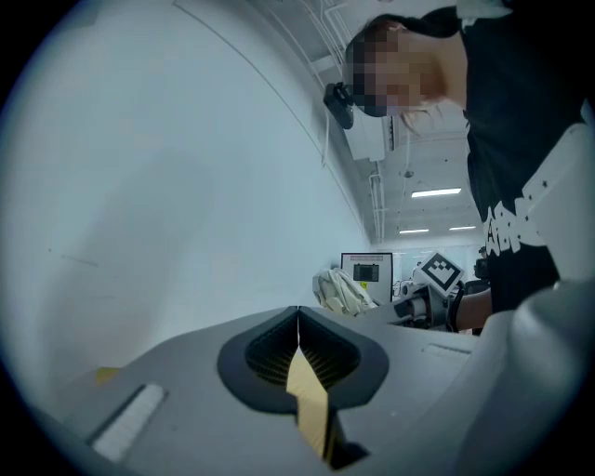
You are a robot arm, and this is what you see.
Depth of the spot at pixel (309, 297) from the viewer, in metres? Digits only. 0.860
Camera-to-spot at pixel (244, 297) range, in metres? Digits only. 0.474
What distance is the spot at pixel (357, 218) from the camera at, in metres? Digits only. 2.837
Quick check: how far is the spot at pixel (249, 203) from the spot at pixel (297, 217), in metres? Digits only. 0.348
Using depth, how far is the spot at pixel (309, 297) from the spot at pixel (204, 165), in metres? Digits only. 0.875
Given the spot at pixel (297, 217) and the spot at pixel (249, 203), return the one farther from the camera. spot at pixel (297, 217)
